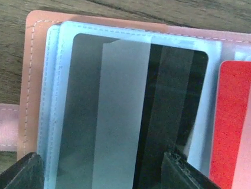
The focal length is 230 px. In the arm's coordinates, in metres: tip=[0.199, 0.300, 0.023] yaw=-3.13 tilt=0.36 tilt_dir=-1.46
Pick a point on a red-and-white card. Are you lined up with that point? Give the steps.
Red-and-white card: pixel (248, 125)
Going straight down, the gripper lands at: (103, 168)
Gap right in the picture ≈ 0.059 m
Gap up in the picture ≈ 0.017 m
Picture right, in the arm's axes = (cos(yaw), sin(yaw)) = (cos(-3.13), sin(-3.13)) = (-1.000, -0.012)
Picture up, in the arm's axes = (-sin(yaw), cos(yaw)) = (0.012, -1.000)
Move = gap right × picture right + gap up × picture up = 0.059 × (-1.000, -0.012) + 0.017 × (0.012, -1.000) = (-0.059, -0.018) m
Target = tip + move = (0.199, 0.300) + (-0.059, -0.018) = (0.140, 0.282) m
Distance to move = √((-0.059)² + (-0.018)²) = 0.062 m
Lined up (within 0.02 m)? 0.062 ≥ 0.02, so no
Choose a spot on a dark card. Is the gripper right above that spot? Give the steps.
Dark card: pixel (171, 96)
Going straight down, the gripper lands at: (103, 168)
Gap right in the picture ≈ 0.027 m
Gap up in the picture ≈ 0.030 m
Picture right, in the arm's axes = (cos(yaw), sin(yaw)) = (cos(-3.13), sin(-3.13)) = (-1.000, -0.012)
Picture up, in the arm's axes = (-sin(yaw), cos(yaw)) = (0.012, -1.000)
Move = gap right × picture right + gap up × picture up = 0.027 × (-1.000, -0.012) + 0.030 × (0.012, -1.000) = (-0.027, -0.030) m
Target = tip + move = (0.199, 0.300) + (-0.027, -0.030) = (0.172, 0.270) m
Distance to move = √((-0.027)² + (-0.030)²) = 0.040 m
Lined up (within 0.02 m)? 0.040 ≥ 0.02, so no
